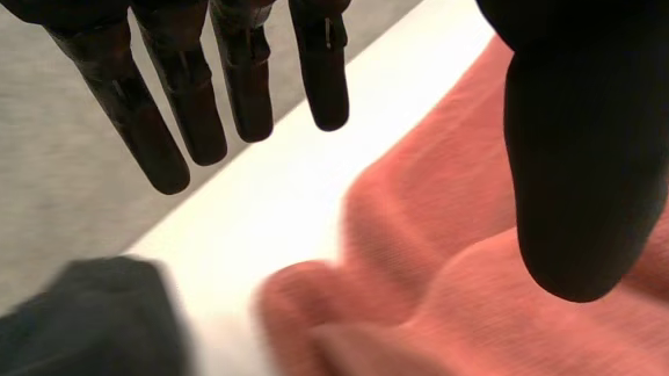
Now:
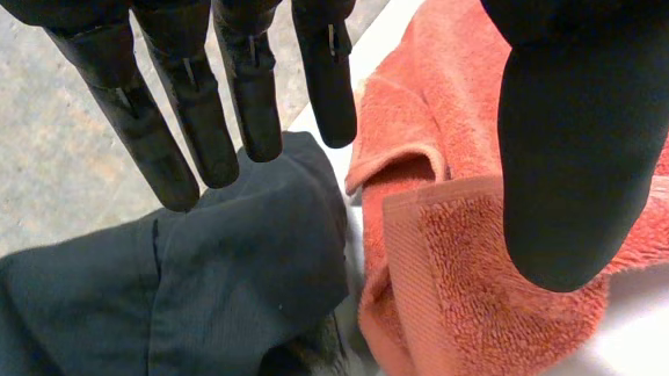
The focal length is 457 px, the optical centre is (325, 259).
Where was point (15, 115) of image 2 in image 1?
out of view
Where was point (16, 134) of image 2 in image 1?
out of view
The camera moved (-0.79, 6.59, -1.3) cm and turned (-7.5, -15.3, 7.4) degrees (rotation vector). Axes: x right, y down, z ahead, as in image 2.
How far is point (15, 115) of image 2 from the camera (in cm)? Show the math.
In image 1: out of view, so can't triangulate
Estimated depth ≈ 51.1 cm
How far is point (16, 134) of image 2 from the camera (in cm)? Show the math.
In image 1: out of view, so can't triangulate
Estimated depth ≈ 51.6 cm
